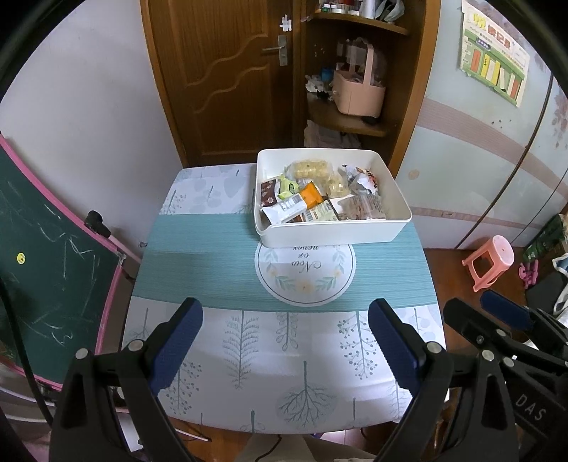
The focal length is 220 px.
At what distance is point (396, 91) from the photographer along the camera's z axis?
536mm

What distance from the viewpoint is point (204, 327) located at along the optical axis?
35.2 cm

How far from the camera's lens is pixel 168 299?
0.381m

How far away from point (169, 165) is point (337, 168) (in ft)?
4.109

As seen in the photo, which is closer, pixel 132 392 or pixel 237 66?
pixel 132 392

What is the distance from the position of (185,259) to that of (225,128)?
1149 millimetres

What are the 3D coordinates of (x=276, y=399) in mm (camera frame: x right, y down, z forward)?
(-10, 252, 283)

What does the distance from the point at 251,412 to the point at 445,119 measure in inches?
37.76

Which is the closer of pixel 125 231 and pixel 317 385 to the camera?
pixel 317 385

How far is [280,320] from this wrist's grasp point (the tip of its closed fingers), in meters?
0.251

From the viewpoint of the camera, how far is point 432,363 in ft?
0.186

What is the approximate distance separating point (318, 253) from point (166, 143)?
1344 mm

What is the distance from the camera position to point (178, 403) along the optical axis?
268 mm

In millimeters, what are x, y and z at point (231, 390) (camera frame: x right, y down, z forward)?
(-82, 243, 290)

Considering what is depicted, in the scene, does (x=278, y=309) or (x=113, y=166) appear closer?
(x=278, y=309)

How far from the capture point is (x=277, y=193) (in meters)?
0.448

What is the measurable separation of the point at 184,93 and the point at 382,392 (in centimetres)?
159.3

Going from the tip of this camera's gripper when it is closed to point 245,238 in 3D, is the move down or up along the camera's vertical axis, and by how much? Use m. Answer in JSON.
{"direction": "up", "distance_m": 0.041}

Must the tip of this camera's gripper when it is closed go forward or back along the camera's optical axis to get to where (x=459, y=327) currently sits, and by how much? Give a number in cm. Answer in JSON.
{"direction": "back", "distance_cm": 4.1}

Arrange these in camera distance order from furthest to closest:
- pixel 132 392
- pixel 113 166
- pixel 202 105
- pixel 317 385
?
pixel 202 105 > pixel 113 166 > pixel 317 385 > pixel 132 392

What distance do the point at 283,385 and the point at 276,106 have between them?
1.332 m

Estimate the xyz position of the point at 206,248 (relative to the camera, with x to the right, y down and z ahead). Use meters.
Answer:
(-0.160, 0.017, 0.447)

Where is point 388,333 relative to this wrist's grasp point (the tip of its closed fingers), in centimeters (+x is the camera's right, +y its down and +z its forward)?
(4.8, 0.7, -4.6)

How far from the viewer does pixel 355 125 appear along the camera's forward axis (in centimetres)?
68.0

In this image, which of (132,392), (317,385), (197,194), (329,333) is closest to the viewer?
(132,392)

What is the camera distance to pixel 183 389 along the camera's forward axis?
285 millimetres

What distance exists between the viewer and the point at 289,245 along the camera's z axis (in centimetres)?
43.1
